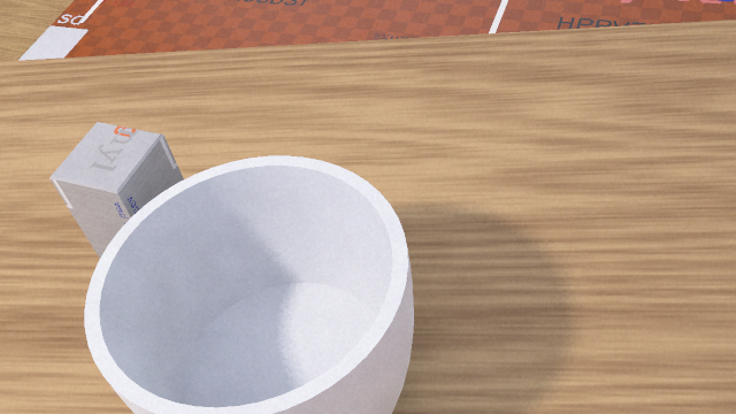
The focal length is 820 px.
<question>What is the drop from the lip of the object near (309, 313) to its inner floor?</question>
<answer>about 6.1 centimetres</answer>
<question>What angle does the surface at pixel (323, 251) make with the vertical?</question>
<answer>about 11 deg</answer>
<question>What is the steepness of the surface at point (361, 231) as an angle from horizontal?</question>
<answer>about 86 deg</answer>
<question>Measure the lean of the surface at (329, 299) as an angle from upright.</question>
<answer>about 90 deg</answer>
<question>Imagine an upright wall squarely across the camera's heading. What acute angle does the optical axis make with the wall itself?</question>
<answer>about 43 deg</answer>
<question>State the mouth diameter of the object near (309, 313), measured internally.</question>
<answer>about 9.7 centimetres</answer>
